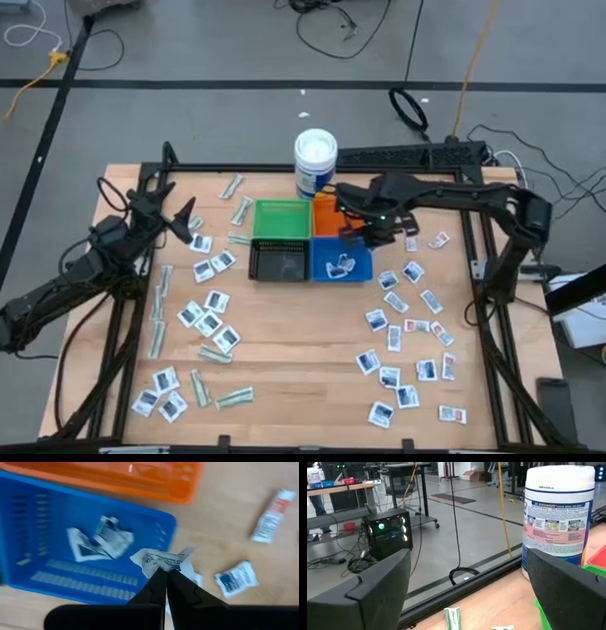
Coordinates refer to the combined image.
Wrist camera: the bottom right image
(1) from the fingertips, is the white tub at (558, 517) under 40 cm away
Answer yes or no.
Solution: Yes
